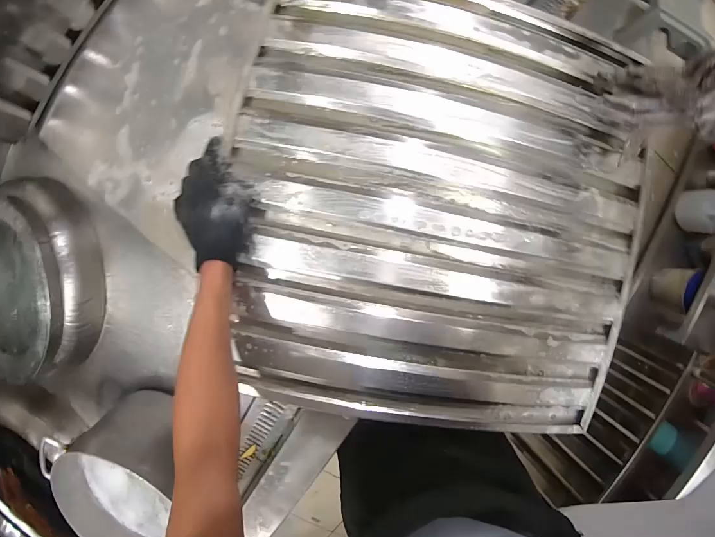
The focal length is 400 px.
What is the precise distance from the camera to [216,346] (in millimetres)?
407

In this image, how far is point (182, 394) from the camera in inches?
14.64

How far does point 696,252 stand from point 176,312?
1589 millimetres

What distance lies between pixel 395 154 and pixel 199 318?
32.0 centimetres

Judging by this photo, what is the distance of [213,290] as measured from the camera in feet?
1.437

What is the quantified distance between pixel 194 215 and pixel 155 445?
1.075 feet

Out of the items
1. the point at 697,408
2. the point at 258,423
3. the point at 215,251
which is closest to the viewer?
the point at 215,251

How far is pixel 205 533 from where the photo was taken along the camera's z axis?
25.5 centimetres

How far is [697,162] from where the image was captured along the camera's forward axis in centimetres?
110.5

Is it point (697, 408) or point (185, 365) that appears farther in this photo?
point (697, 408)

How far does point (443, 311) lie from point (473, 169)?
0.200 metres

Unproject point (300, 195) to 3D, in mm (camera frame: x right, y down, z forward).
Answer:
(-77, -95, 513)

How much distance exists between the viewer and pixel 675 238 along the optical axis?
1106 mm

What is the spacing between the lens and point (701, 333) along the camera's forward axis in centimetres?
82.1

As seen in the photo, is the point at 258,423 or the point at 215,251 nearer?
the point at 215,251

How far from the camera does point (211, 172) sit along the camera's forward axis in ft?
1.569

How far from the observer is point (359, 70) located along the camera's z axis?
492mm

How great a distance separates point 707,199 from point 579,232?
96.8cm

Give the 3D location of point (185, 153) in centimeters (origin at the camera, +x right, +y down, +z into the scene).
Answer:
(-26.2, -16.6, 53.3)

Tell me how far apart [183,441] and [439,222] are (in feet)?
1.319

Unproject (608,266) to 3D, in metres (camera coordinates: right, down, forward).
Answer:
(0.371, 0.001, 0.502)

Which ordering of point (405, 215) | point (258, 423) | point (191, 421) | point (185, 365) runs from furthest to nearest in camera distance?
point (258, 423) > point (405, 215) > point (185, 365) > point (191, 421)

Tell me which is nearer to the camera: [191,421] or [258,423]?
[191,421]
